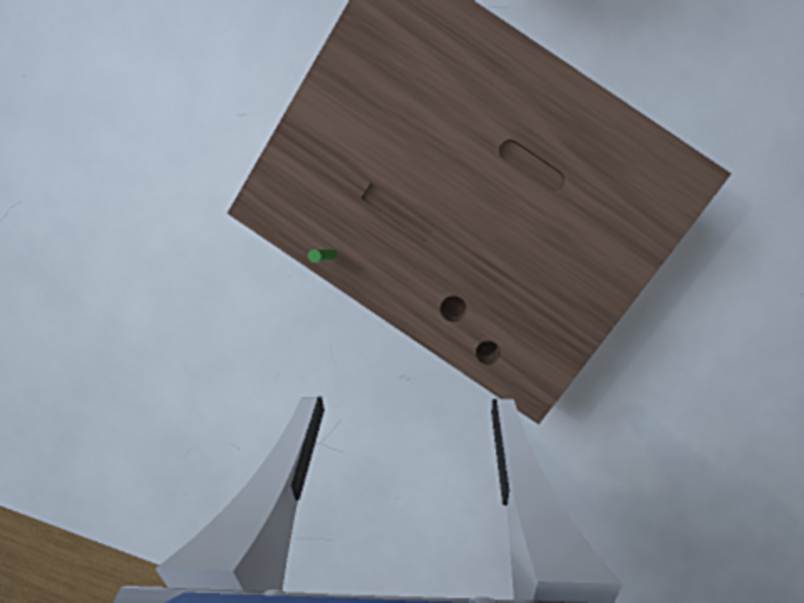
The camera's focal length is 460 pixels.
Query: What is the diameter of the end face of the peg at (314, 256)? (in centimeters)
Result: 0.5 cm
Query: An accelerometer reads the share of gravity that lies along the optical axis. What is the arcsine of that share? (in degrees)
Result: 80 deg
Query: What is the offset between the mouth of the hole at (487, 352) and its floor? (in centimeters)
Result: 1.8 cm
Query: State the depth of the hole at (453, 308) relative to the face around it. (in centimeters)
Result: 1.5 cm
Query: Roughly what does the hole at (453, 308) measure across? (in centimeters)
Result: 1.2 cm
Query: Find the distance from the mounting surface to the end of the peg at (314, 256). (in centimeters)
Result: 2.6 cm
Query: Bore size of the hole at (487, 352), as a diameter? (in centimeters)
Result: 1.1 cm
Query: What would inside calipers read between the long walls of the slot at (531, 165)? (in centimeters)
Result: 0.9 cm
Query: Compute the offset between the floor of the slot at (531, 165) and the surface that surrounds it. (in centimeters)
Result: 0.4 cm
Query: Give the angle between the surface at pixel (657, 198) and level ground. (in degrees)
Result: 0 deg
